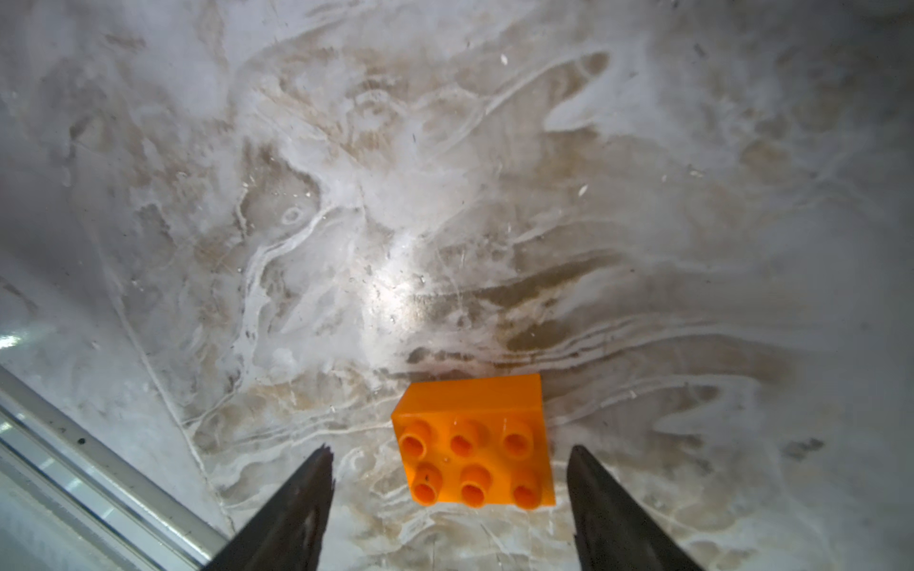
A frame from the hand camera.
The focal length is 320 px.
**Would you say the orange lego at pixel (x=468, y=427) is wider than 2 cm?**
Yep.

**Find the distance between the orange lego at pixel (x=468, y=427) and the camera. (Unit: centimeters) Reply in plain English.**
Looks like 9.6 cm.

